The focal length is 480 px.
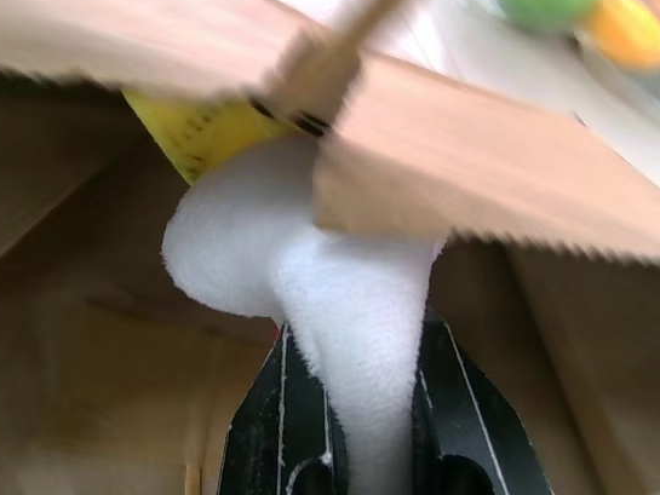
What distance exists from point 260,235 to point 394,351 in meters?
0.029

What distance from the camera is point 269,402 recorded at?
62 millimetres

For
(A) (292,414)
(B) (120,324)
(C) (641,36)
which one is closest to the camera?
(A) (292,414)

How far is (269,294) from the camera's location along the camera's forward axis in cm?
7.7

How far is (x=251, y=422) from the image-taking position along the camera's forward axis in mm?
59

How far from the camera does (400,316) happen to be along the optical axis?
0.064 meters

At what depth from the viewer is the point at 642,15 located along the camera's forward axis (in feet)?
1.055

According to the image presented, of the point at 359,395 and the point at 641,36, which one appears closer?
the point at 359,395

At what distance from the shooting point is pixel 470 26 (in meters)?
0.351

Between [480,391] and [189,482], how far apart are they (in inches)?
3.72

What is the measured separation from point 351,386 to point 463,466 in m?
0.016

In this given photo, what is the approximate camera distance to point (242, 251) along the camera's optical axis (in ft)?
0.266

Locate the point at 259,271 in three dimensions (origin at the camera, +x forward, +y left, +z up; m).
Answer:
(0.077, 0.011, -0.004)

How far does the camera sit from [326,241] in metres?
0.067

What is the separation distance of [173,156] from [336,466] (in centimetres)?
8.1

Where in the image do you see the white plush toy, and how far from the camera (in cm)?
[290, 264], 6.9 cm

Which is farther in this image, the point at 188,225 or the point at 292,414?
the point at 188,225

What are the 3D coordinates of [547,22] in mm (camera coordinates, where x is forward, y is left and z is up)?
(341, -151, 156)
